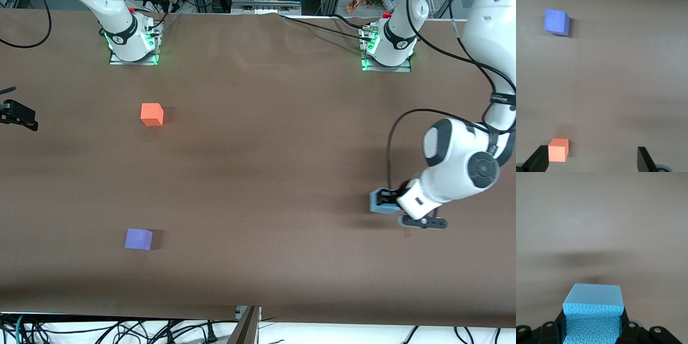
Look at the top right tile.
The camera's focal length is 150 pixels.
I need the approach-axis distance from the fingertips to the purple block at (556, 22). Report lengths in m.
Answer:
0.326 metres in the pointing direction.
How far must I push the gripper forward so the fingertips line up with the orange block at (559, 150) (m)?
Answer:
0.364 metres from the fingertips.
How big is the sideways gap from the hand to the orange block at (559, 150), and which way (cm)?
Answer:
Estimate: 15.0 centimetres to the left.
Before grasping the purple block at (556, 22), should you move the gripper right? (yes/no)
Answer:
No
